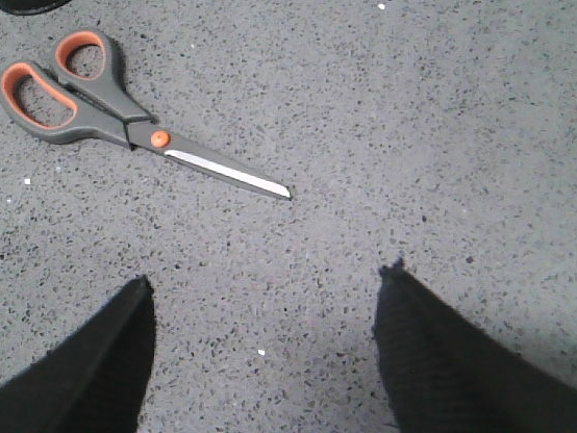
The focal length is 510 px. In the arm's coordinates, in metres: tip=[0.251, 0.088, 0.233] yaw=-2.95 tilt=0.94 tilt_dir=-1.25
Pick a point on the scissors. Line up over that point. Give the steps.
Scissors: at (105, 115)
Spot straight below the gripper: (322, 396)
Offset right in the picture: about -0.111 m
Offset up in the picture: about 0.154 m
Picture right, in the arm's axes = (cos(yaw), sin(yaw)) = (cos(-2.95), sin(-2.95)) = (-0.982, -0.190)
Picture up, in the arm's axes = (-sin(yaw), cos(yaw)) = (0.190, -0.982)
Move = offset right * picture right + offset up * picture up = -0.111 * (-0.982, -0.190) + 0.154 * (0.190, -0.982) = (0.138, -0.130) m
Target = tip + move = (0.251, 0.088) + (0.138, -0.130) = (0.389, -0.042) m
Distance to move = sqrt(0.138^2 + (-0.130)^2) = 0.190 m
Already lined up (within 0.02 m)? 0.190 >= 0.02, so no
